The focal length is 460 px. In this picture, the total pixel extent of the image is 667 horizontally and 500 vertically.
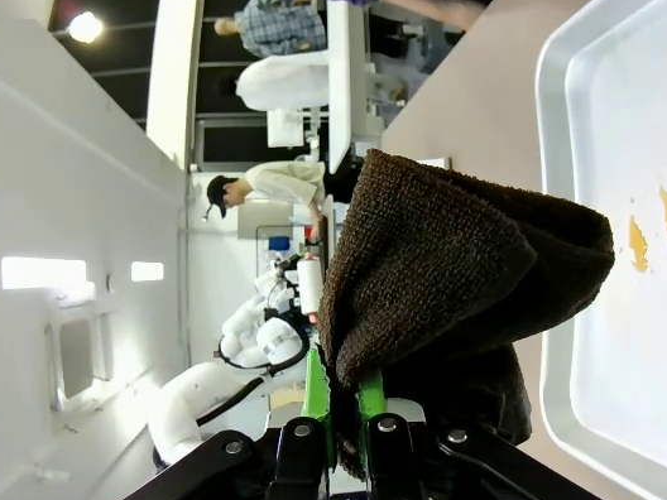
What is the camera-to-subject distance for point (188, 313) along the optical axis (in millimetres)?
5622

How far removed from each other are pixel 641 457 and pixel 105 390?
12.240 ft

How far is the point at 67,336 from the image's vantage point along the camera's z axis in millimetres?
2737

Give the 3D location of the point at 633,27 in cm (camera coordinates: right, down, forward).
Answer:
(22.6, -16.5, 26.5)

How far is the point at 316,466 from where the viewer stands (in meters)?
0.088

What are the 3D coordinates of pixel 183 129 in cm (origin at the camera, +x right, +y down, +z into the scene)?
(-187.8, -150.9, 545.9)

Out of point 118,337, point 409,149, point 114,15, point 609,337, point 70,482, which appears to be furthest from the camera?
point 114,15

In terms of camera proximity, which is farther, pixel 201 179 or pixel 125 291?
pixel 201 179

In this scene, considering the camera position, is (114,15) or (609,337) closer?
(609,337)

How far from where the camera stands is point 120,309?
369.2 cm

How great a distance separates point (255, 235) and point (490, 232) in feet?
19.096

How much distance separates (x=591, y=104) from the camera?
1.099ft

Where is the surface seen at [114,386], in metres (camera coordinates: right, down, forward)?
(-1.800, 1.139, 3.403)

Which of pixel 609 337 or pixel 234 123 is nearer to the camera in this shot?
pixel 609 337

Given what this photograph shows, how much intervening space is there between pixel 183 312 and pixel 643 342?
5724 mm

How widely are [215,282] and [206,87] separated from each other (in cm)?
264.3

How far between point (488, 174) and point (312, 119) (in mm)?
4766

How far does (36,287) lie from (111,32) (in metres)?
4.321

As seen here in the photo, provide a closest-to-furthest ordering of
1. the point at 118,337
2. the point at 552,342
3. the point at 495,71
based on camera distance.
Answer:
the point at 552,342, the point at 495,71, the point at 118,337

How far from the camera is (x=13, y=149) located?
83.62 inches

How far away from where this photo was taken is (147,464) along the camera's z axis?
391.2 cm

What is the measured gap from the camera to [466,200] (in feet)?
0.378

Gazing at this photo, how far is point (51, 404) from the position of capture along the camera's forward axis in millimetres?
2406
